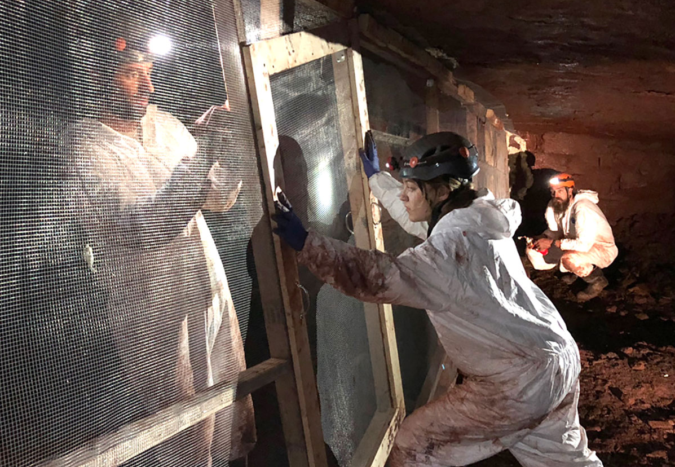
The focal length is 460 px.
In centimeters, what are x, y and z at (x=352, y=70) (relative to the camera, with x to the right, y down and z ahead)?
(7, -77, 219)

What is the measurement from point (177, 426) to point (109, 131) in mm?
755

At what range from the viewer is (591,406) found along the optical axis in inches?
160

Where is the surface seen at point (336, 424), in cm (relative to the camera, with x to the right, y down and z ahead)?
(-1, 82, 199)

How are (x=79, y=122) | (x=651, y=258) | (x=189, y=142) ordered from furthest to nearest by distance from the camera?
(x=651, y=258), (x=189, y=142), (x=79, y=122)

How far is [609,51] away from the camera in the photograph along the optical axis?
2977mm

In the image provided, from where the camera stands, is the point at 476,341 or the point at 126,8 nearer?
the point at 126,8

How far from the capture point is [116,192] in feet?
3.54

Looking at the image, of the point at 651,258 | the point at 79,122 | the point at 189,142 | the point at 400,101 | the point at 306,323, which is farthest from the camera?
the point at 651,258

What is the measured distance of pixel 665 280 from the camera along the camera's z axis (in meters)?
6.94

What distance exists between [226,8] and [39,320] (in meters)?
1.06

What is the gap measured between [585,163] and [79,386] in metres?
8.37

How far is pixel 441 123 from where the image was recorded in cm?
397

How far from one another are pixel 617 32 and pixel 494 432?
7.23 feet

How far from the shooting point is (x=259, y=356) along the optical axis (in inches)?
61.0

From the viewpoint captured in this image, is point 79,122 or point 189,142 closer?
point 79,122

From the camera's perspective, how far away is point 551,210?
6547 millimetres

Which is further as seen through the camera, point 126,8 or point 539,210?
point 539,210

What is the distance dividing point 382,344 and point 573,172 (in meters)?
6.86

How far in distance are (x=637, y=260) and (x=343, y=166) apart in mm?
7084

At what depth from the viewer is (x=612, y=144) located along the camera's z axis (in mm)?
7552

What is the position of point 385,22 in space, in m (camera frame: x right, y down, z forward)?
(0.27, -1.20, 2.66)

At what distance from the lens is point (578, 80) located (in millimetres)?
3893
